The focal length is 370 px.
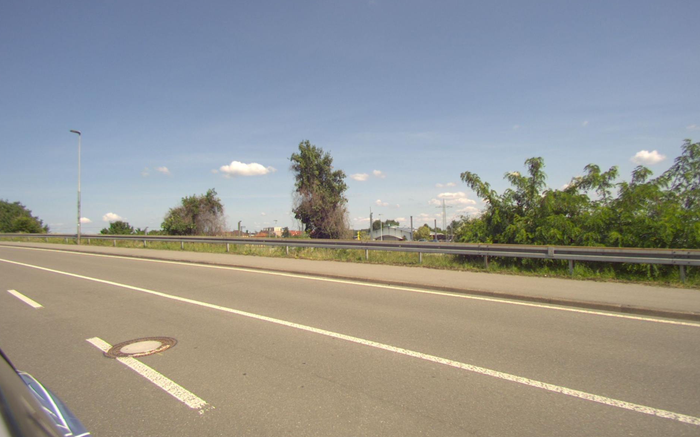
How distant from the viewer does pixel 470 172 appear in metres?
10.8

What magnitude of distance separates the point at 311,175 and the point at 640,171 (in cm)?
1245

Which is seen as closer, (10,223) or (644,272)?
(644,272)

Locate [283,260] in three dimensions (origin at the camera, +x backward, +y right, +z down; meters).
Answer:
(-13.95, -2.50, 1.53)

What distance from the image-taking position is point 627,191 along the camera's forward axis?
892 centimetres

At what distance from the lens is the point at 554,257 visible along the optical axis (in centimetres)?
892

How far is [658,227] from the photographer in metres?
8.52

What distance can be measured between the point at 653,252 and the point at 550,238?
2.26 metres

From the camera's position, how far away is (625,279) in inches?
317

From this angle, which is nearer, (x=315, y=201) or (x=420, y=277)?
(x=420, y=277)

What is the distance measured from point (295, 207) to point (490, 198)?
31.6 ft

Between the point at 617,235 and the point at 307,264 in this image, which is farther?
the point at 307,264

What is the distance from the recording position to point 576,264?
895 cm

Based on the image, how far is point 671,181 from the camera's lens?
961cm

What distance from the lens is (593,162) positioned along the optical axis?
37.3 feet

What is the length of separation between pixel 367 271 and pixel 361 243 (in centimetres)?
241

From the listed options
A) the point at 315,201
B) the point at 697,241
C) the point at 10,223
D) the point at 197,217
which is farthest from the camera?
the point at 10,223

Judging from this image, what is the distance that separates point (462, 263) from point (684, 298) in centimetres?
530

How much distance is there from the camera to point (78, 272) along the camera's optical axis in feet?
39.0

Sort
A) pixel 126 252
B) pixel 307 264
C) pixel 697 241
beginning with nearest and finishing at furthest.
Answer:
pixel 697 241, pixel 307 264, pixel 126 252

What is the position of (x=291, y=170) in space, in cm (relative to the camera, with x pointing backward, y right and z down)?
(-1843, -292, -232)

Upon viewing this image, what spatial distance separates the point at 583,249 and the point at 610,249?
0.51 meters

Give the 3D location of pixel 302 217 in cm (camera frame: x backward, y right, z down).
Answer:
(-1739, -222, -2)
